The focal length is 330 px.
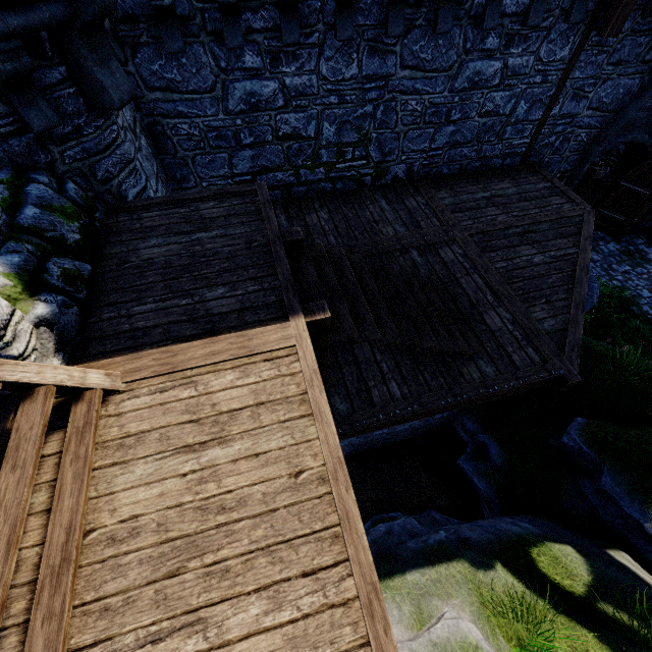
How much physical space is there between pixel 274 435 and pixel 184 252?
2.79m

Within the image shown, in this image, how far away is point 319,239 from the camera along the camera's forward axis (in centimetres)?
755

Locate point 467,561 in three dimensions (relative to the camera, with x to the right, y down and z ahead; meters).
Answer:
(1.97, 3.29, 4.54)

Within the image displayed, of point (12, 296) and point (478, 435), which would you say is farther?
point (478, 435)

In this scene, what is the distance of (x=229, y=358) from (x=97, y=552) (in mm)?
1782

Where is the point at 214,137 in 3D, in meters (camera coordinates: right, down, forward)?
(-2.36, -4.00, 6.91)

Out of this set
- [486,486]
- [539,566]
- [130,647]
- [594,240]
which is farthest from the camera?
[594,240]

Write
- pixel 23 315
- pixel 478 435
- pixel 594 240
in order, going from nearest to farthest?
1. pixel 23 315
2. pixel 478 435
3. pixel 594 240

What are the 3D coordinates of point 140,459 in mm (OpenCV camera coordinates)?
(-1592, 1147, 2791)

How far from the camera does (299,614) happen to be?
222cm

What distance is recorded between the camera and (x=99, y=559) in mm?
2393

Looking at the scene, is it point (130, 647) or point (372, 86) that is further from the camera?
point (372, 86)

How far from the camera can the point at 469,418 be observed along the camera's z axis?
295 inches

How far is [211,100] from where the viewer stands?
251 inches

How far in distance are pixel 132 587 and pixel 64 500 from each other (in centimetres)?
84

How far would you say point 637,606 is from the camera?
378cm

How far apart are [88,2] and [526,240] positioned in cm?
842

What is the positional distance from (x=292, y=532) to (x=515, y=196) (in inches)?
374

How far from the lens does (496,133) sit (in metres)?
8.57

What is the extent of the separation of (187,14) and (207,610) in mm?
7877

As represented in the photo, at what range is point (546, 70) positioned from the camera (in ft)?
25.0

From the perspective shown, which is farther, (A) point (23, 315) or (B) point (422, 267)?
(B) point (422, 267)

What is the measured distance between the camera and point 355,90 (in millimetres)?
6891
